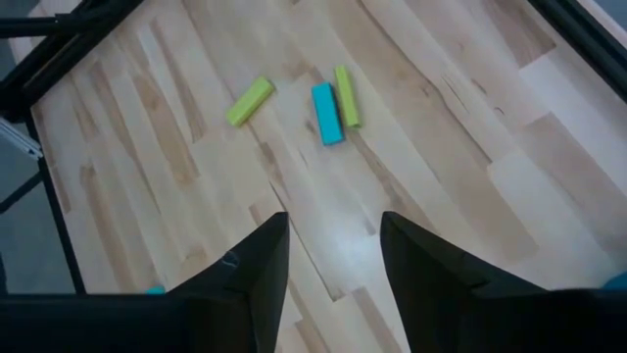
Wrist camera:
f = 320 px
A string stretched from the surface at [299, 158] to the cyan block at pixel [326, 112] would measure 6.8 cm.
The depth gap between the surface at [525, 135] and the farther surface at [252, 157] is 10.3 cm.
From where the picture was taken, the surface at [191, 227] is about 45.2 cm away.
